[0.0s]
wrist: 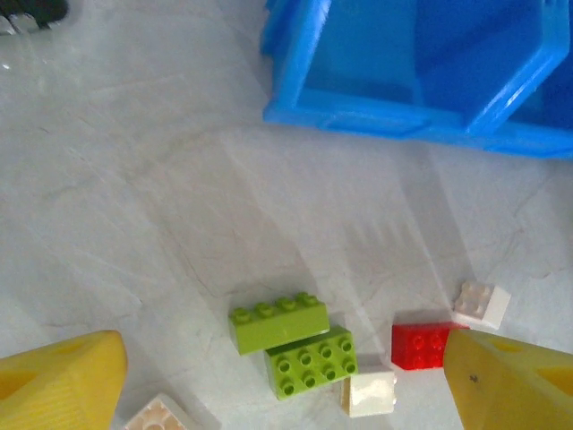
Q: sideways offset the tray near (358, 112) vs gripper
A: About 50 mm right.
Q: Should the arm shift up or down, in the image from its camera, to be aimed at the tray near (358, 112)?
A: Needs to go up.
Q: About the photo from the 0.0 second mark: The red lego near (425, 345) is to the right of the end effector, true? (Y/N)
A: Y
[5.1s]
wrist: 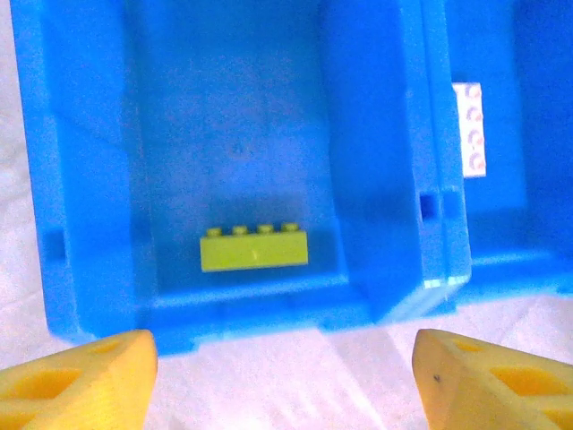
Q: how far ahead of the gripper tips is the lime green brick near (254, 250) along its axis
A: Something like 114 mm.
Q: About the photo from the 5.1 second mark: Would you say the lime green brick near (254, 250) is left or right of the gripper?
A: For the lime green brick near (254, 250), it's left.
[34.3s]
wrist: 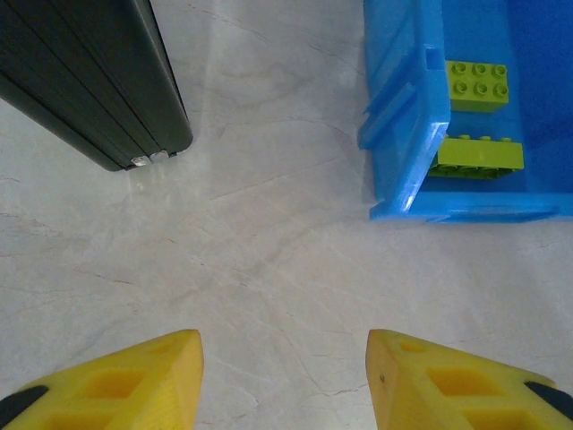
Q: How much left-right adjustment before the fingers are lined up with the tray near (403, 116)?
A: Something like 66 mm right.
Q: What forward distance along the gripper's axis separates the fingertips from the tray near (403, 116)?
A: Roughly 128 mm ahead of the tips.
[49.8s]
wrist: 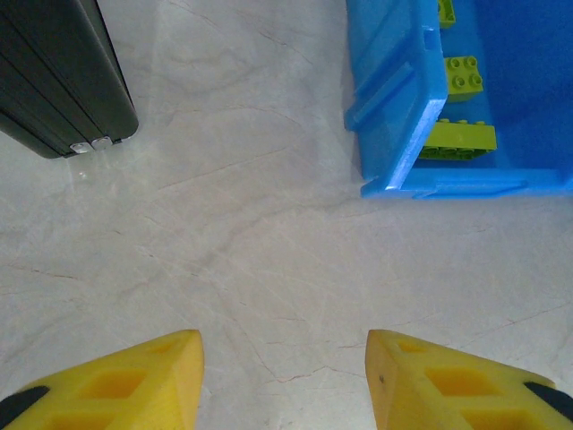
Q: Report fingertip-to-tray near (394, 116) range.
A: 171 mm away.
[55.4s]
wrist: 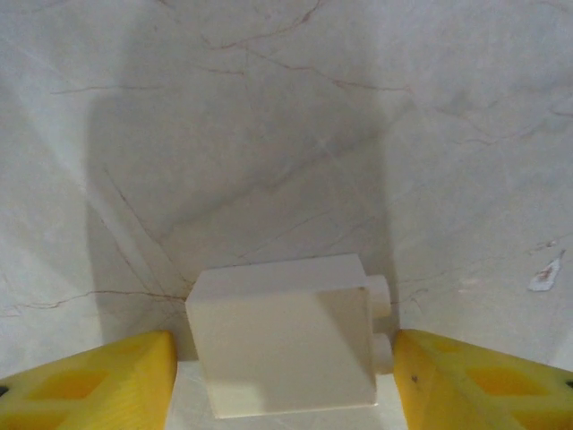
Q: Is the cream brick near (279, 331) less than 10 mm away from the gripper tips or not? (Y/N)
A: N
